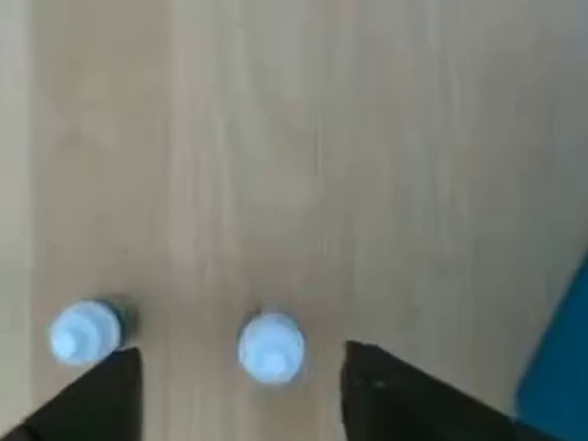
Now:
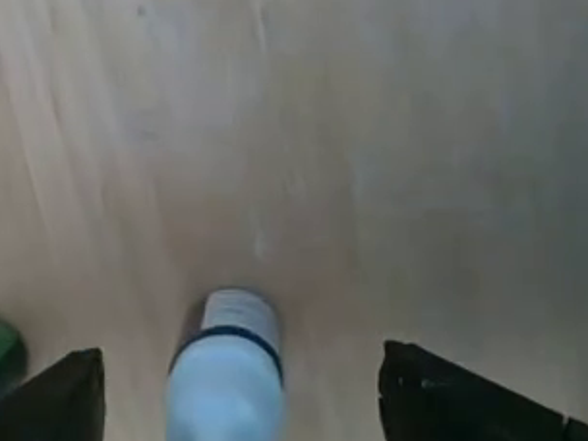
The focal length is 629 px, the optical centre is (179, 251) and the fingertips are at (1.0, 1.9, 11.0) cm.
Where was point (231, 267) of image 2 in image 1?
[277, 291]
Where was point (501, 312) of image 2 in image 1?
[429, 340]
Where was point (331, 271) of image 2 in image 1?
[334, 302]
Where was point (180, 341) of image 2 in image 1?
[240, 328]
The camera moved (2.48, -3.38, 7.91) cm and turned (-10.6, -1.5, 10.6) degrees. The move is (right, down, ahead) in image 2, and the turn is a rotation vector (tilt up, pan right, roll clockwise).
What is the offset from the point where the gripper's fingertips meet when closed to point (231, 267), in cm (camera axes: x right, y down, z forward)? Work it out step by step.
In image 1: (277, 291)
Lens distortion: small
Without the rotation = (277, 291) rotated by (10.6, 1.5, -10.6) degrees = (290, 154)
Shift in y = 154 − 267 = -113 px
Pixels from centre = 154 − 251 = -97 px
Depth = (focal length × move down − pixels from centre × move ahead) / shift = (629 × (-3.38) − (-97) × 7.91) / (-113) = (-2126.02 − (-767.27)) / (-113) = -1358.75 / (-113) = 12.0 cm
Right of the camera = (x − centre x) × depth / focal length = (231 − 179) × 12.0 / 629 = 1.0 cm
Down from the camera = (y − centre y) × depth / focal length = (267 − 251) × 12.0 / 629 = 0.3 cm
From the fingertips = (right, down, depth) − fingertips = (1.0, 0.3, 12.0) − (1.0, 1.9, 11.0) = (0.0, -1.6, 1.0) cm
If I closed now, would that point be between the fingertips? no
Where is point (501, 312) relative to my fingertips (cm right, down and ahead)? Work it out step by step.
In image 1: (429, 340)
Lens distortion: small
Without the rotation = (429, 340) rotated by (10.6, 1.5, -10.6) degrees = (449, 175)
Shift in y = 175 − 312 = -137 px
Pixels from centre = 175 − 251 = -76 px
Depth = (focal length × move down − pixels from centre × move ahead) / shift = (629 × (-3.38) − (-76) × 7.91) / (-137) = (-2126.02 − (-601.16)) / (-137) = -1524.86 / (-137) = 11.1 cm
Right of the camera = (x − centre x) × depth / focal length = (501 − 179) × 11.1 / 629 = 5.7 cm
Down from the camera = (y − centre y) × depth / focal length = (312 − 251) × 11.1 / 629 = 1.1 cm
From the fingertips = (right, down, depth) − fingertips = (5.7, 1.1, 11.1) − (1.0, 1.9, 11.0) = (4.7, -0.8, 0.1) cm
If I closed now, would that point be between the fingertips? maybe
